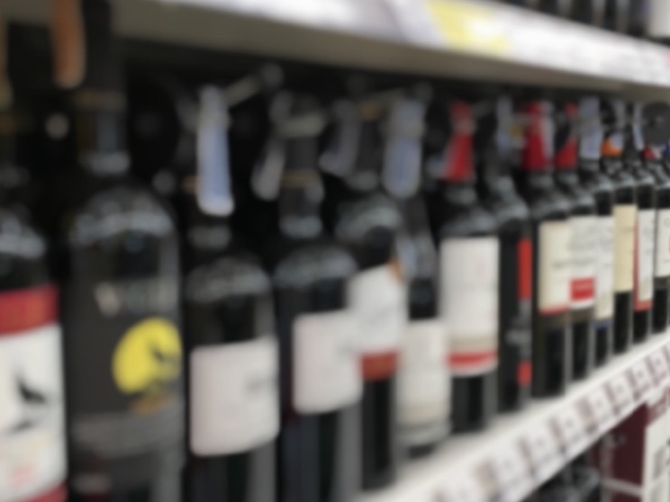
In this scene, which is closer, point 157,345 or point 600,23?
point 157,345

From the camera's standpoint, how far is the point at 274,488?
2.49 feet

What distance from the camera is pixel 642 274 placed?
1457 millimetres

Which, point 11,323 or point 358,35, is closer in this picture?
point 11,323

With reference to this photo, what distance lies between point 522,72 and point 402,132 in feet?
1.76

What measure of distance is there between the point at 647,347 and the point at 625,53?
0.53 meters

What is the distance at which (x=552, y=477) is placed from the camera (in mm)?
1287

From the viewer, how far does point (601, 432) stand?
1.22 meters

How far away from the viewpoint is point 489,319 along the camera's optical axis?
40.4 inches

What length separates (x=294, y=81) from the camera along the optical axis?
3.62 ft

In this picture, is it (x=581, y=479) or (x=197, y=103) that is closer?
(x=197, y=103)

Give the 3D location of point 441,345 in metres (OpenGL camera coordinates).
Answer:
(0.12, -0.11, -0.97)

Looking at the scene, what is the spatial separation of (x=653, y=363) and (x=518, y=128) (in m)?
0.51

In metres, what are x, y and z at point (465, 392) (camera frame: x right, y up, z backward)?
(0.16, -0.17, -1.03)

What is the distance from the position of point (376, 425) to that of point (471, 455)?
15cm

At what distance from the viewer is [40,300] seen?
536mm

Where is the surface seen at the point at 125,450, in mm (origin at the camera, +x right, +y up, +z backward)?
(-147, -140, -595)

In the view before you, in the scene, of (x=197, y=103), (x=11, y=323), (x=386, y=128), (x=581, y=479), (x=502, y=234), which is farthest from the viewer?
(x=581, y=479)

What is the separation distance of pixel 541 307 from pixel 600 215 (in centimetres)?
20

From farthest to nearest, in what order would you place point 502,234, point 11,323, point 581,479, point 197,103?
point 581,479 > point 502,234 > point 197,103 > point 11,323

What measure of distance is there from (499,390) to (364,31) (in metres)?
0.60

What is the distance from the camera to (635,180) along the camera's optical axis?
143 cm

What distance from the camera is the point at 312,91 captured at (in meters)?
0.90
